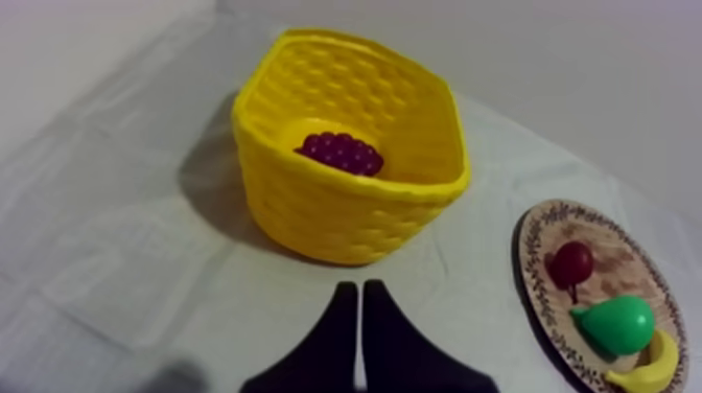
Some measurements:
### What's the minimum gripper opening that fits around the yellow basket? [inches] Roughly is fine. Answer in JSON.
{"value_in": 7}

### Depth-wise, which is further back, the yellow basket or the green pear? Answer in JSON.
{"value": "green pear"}

### Depth to the small red fruit, please. [inches] Roughly is fine. Answer in JSON.
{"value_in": 16}

